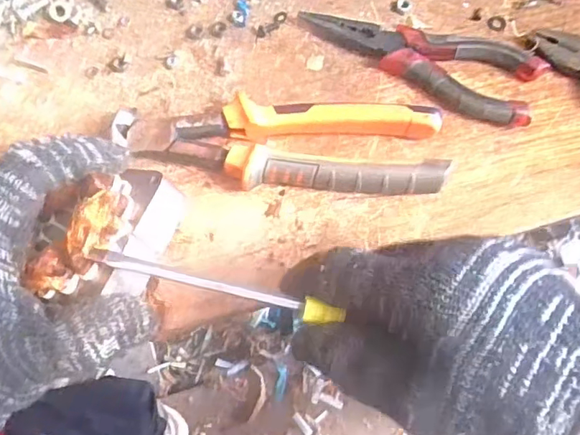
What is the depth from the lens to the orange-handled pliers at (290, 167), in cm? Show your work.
Edge pixels: (126, 141), (451, 161)
True span across the line of sight ~ 19.5 cm
Apparent span = sqrt((451 - 126)**2 + (161 - 141)**2) = 326 px
Focal length ~ 530 px
Depth = focal length * true span / apparent span = 530 * 19.5 / 326 = 31.7 cm
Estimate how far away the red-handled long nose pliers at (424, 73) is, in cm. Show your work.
Edge pixels: (297, 16), (537, 77)
True span across the line of sight ~ 16.0 cm
Apparent span = sqrt((537 - 297)**2 + (77 - 16)**2) = 248 px
Depth = focal length * true span / apparent span = 530 * 16.0 / 248 = 34.2 cm
